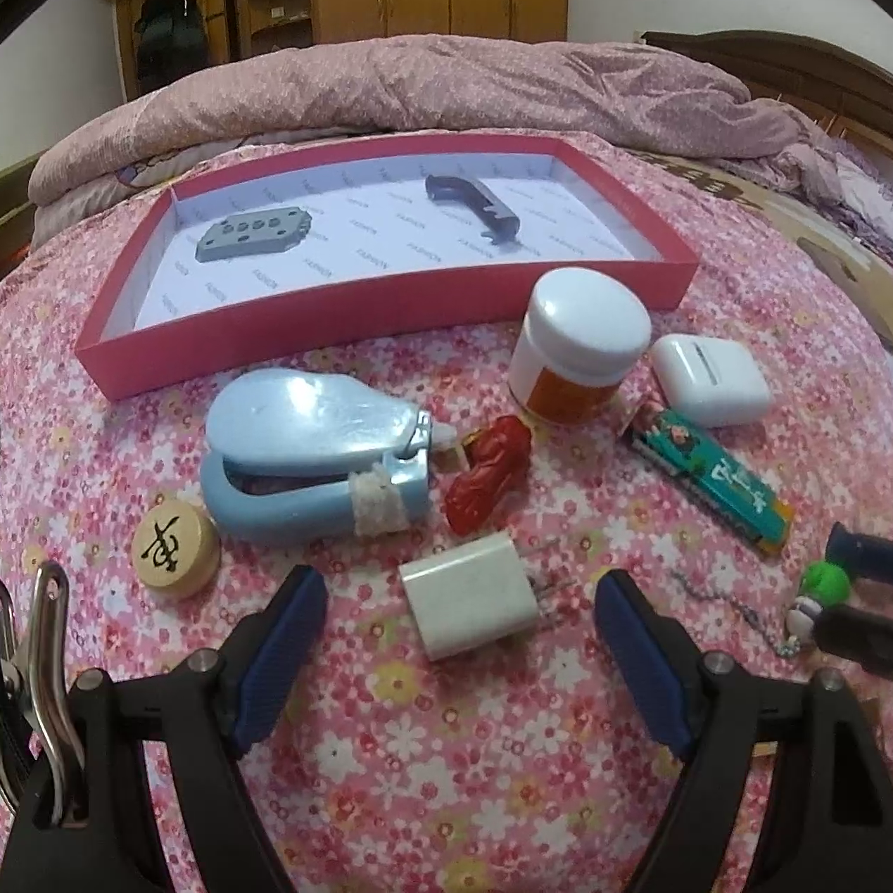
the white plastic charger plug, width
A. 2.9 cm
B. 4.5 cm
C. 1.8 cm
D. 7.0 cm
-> A. 2.9 cm
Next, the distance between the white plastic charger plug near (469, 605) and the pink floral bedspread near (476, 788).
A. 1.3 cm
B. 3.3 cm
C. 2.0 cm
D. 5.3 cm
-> D. 5.3 cm
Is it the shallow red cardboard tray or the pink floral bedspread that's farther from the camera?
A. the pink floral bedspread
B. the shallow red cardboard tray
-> B. the shallow red cardboard tray
